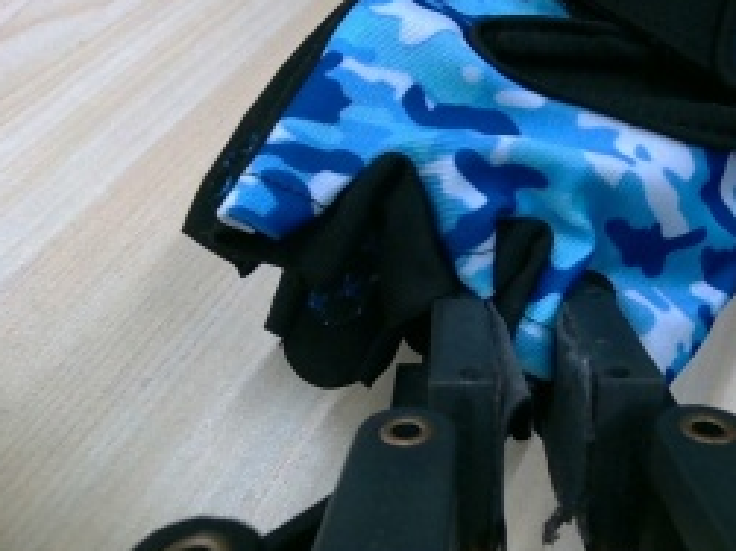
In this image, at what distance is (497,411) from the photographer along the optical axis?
0.243 ft

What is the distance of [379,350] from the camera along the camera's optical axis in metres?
0.100

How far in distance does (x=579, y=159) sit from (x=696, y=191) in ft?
0.065

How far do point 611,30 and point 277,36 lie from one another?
131mm

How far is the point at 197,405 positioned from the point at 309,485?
31mm

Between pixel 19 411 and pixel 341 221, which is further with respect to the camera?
pixel 19 411

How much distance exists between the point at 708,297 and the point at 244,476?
9.8 cm

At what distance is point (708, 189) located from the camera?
0.301 feet

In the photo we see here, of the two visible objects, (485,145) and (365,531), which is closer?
(365,531)

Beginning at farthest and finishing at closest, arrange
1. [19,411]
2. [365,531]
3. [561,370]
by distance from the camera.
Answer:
[19,411], [561,370], [365,531]

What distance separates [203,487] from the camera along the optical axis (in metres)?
0.137

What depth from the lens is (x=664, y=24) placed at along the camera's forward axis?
3.70 inches

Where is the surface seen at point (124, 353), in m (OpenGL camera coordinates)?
(-0.054, -0.018, -0.154)

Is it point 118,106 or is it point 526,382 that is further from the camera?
point 118,106

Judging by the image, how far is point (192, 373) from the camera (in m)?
0.150

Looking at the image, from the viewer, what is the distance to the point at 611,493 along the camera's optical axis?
2.82 inches

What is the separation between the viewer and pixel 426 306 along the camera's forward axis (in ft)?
0.310

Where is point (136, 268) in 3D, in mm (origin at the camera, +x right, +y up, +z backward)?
(-55, 2, -165)

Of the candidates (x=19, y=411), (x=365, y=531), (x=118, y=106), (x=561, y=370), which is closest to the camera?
(x=365, y=531)

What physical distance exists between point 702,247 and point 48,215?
0.156m

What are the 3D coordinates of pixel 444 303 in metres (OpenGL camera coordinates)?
(0.011, -0.004, -0.093)

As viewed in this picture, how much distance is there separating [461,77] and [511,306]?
0.035 metres

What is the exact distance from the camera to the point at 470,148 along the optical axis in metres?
0.093
